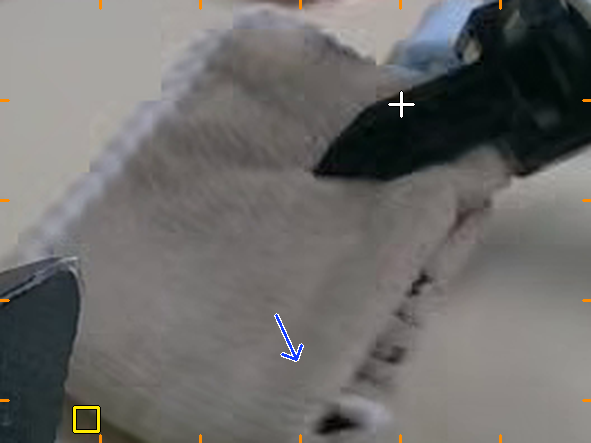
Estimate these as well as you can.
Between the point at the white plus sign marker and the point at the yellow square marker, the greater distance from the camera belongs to the point at the white plus sign marker.
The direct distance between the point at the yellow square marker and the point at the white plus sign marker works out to 15 cm.
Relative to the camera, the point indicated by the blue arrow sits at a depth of 25 cm.
